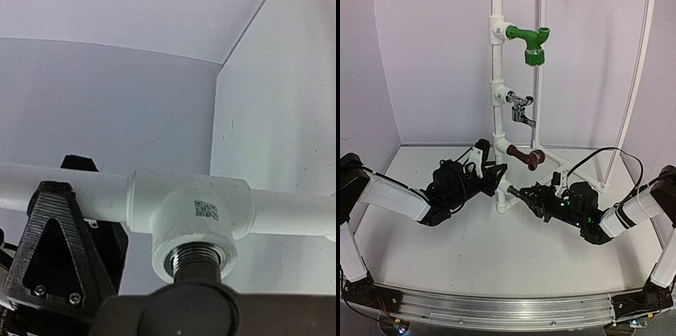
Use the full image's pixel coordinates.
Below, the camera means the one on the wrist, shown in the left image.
Is the lowest tee @ (190, 209) at a shallower depth than the dark grey-black faucet @ (281, 322)?
[1] Yes
[2] No
2
Determine whether the surface at (109, 80) or the surface at (324, 59) is closer to the camera.
[1] the surface at (109, 80)
[2] the surface at (324, 59)
2
Camera distance of the surface at (255, 100)?
[1] 94.6 cm
[2] 370.6 cm
[3] 187.2 cm
[4] 47.8 cm
4
Check which of the surface at (195, 35) and the surface at (33, 308) is farther from the camera.
[1] the surface at (33, 308)
[2] the surface at (195, 35)
2
Distance of the surface at (101, 51) relative to the dark grey-black faucet @ (281, 322)?
[1] 83.7 cm
[2] 53.0 cm
1
Distance from camera to the surface at (101, 51): does it exceed 48 cm?
[1] Yes
[2] No
1
Estimate how far from the lens the surface at (48, 159) is.
[1] 70.8 cm
[2] 106.6 cm
1
